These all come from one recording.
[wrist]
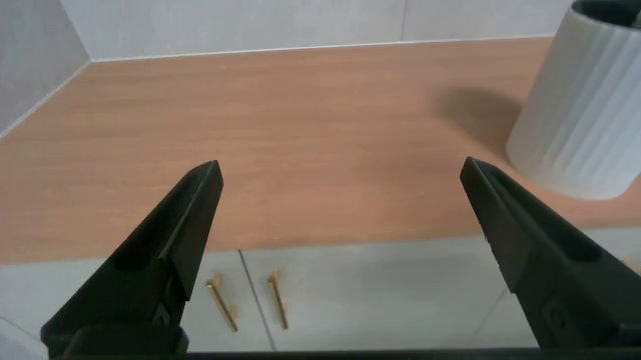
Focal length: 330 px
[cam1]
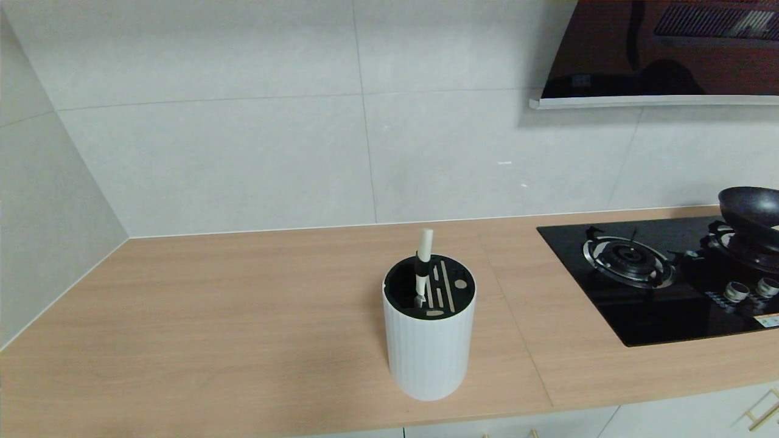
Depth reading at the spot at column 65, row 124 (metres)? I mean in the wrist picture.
0.594 meters
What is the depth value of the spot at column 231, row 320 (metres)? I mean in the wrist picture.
0.523 meters
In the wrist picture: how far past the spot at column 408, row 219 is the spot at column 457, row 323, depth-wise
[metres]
0.221 meters
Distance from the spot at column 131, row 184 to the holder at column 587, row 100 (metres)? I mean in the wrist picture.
0.562 meters
